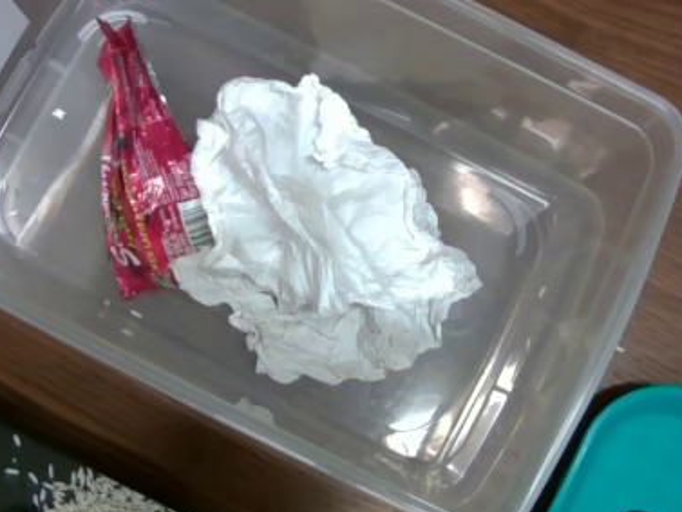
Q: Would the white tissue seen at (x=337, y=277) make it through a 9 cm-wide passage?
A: no
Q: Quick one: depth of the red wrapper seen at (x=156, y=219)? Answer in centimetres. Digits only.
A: 30
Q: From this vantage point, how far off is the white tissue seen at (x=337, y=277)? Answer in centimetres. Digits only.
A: 29
